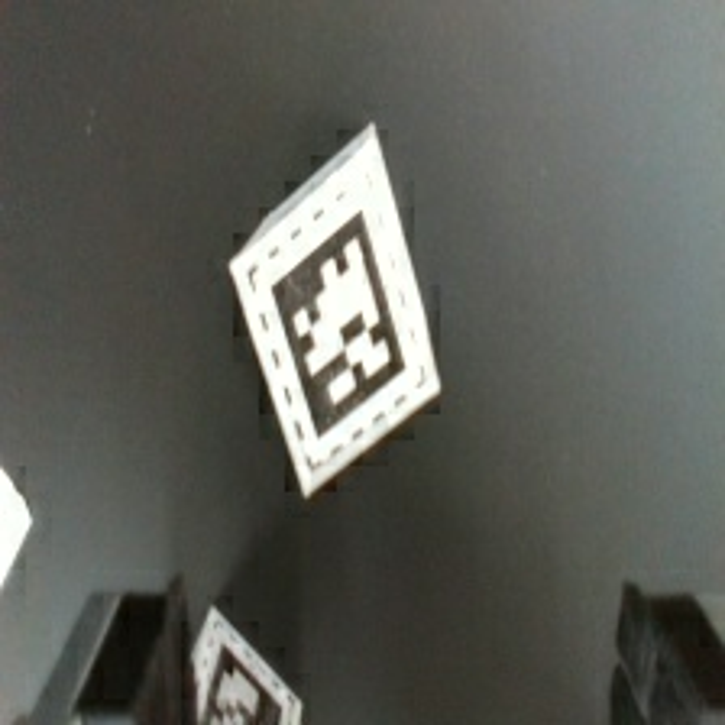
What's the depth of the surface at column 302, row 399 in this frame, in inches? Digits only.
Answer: 4.1
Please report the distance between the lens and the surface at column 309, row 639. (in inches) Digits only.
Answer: 5.8
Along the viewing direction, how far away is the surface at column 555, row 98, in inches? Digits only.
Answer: 4.8
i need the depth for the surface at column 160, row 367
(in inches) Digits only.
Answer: 5.3
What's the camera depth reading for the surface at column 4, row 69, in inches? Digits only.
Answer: 4.8
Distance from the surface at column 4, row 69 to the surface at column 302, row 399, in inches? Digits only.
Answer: 3.5
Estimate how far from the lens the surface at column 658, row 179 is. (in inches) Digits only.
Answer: 4.9
